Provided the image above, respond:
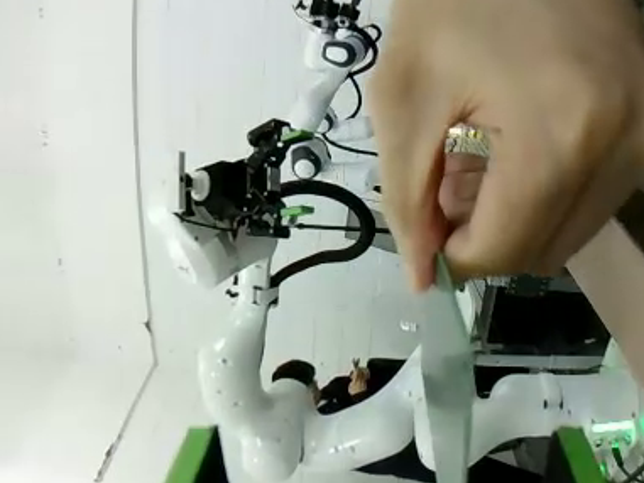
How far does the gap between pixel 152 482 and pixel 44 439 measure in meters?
0.758

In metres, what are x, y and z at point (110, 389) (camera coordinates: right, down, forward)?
(-1.396, 0.949, 3.725)

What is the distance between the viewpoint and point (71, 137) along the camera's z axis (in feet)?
10.784

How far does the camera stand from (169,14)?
296.9cm

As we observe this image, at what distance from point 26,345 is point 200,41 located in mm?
2492

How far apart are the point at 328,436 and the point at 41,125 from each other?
293.7 centimetres

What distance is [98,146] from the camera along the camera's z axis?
10.831 feet

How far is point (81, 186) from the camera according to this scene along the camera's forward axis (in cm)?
341.6

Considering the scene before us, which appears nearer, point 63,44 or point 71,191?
point 63,44

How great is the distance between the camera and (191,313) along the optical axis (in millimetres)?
3735

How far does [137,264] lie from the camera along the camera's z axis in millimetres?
3628

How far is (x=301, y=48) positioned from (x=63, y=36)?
4.388 feet

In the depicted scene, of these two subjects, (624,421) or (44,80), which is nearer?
(624,421)

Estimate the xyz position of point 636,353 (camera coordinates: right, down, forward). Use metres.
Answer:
(0.414, 0.147, 0.716)

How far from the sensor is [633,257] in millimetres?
754

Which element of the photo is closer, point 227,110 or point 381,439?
point 381,439

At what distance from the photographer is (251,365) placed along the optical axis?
104.3cm
